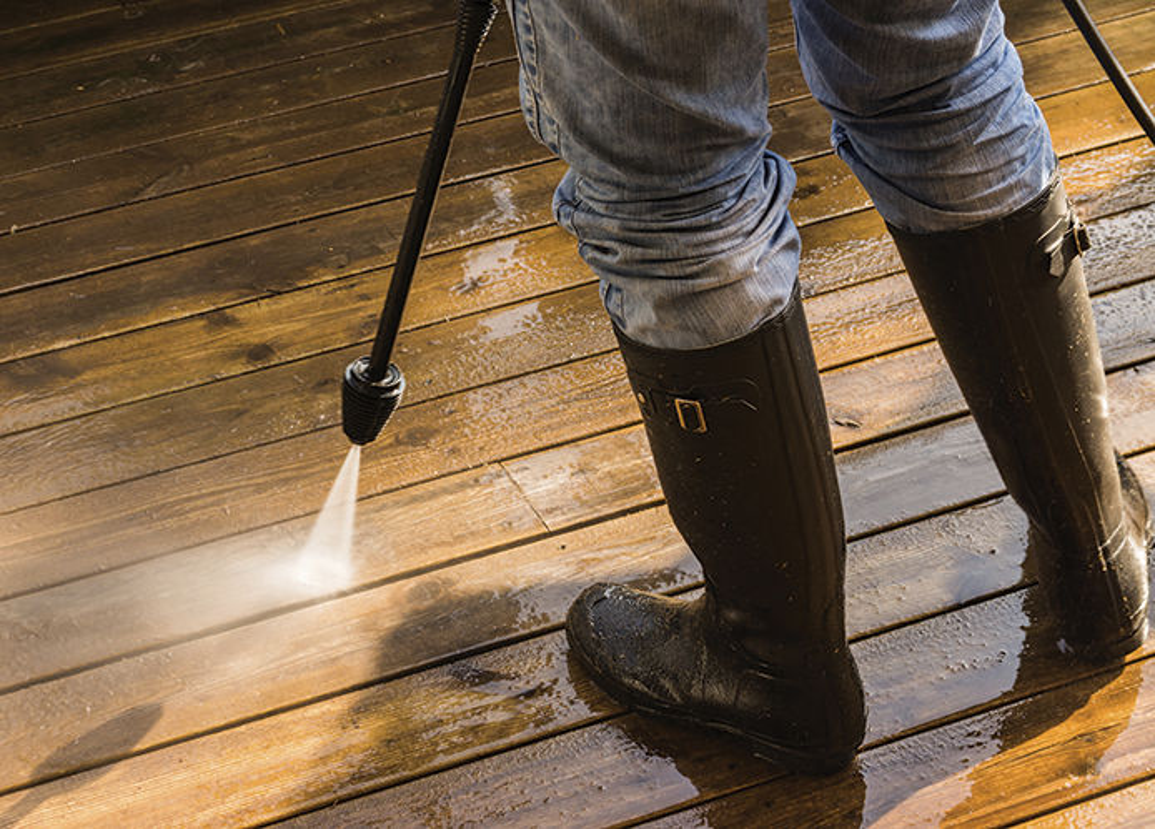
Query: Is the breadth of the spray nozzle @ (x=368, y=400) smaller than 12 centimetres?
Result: Yes
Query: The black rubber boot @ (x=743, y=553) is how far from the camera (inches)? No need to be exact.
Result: 63 inches
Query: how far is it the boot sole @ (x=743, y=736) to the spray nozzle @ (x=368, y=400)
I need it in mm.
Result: 479 millimetres
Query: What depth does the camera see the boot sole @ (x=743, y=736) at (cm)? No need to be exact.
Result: 175 centimetres
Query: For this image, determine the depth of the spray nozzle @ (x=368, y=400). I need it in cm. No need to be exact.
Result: 191 centimetres
